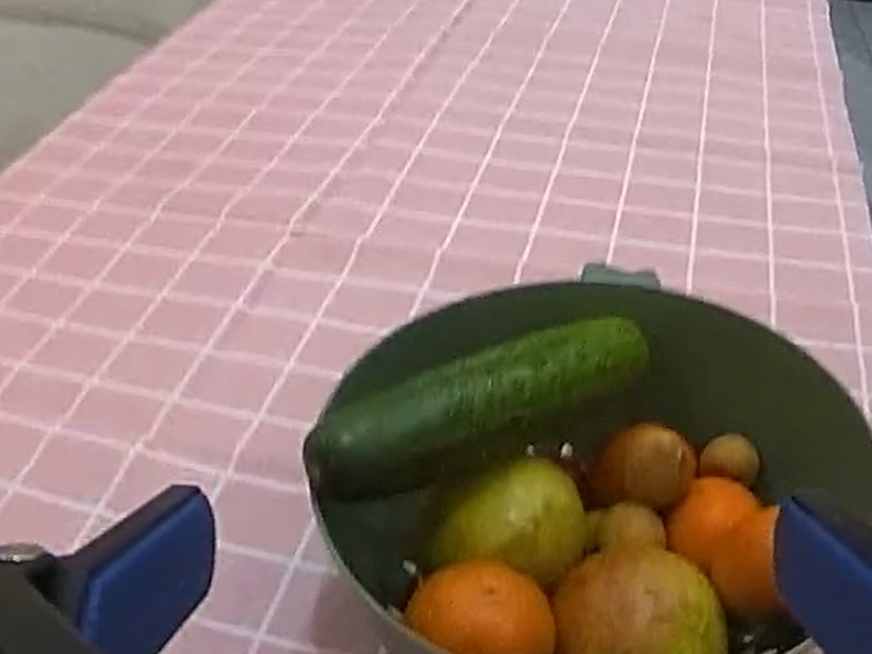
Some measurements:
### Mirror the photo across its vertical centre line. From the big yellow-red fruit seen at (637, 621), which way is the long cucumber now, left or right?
right

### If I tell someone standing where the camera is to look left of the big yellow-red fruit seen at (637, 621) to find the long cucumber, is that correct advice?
yes

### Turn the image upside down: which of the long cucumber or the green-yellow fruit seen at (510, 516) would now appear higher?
the green-yellow fruit

